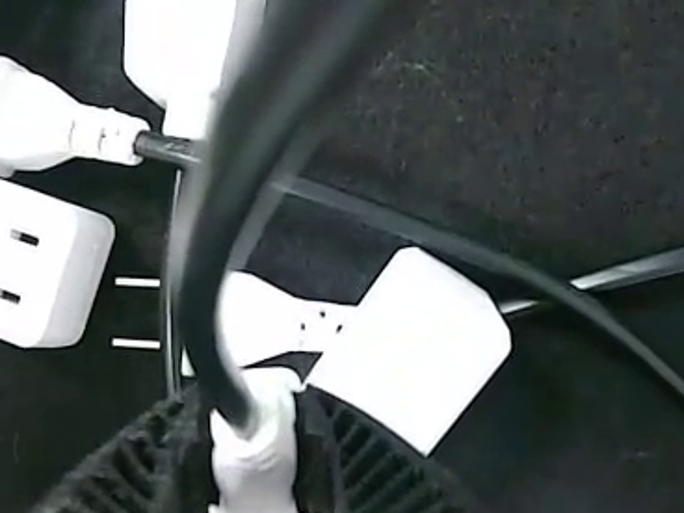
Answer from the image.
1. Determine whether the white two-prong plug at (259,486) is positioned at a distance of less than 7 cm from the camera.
Nope
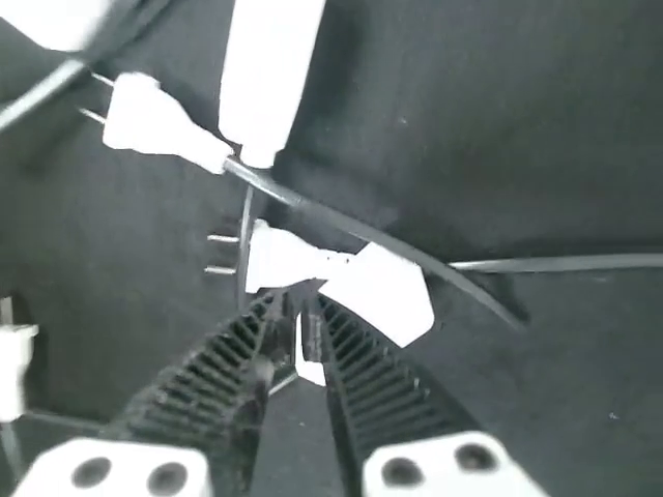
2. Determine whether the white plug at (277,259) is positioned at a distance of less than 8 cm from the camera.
Nope
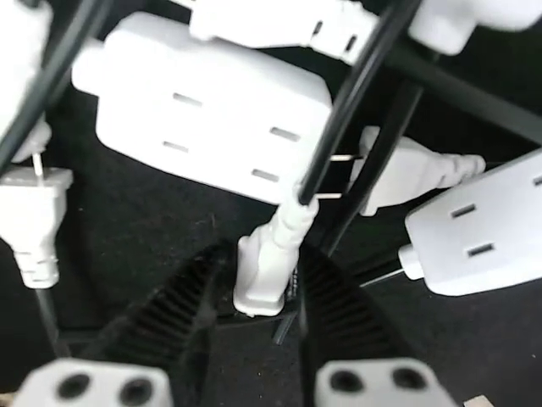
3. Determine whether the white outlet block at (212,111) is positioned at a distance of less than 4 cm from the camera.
Nope
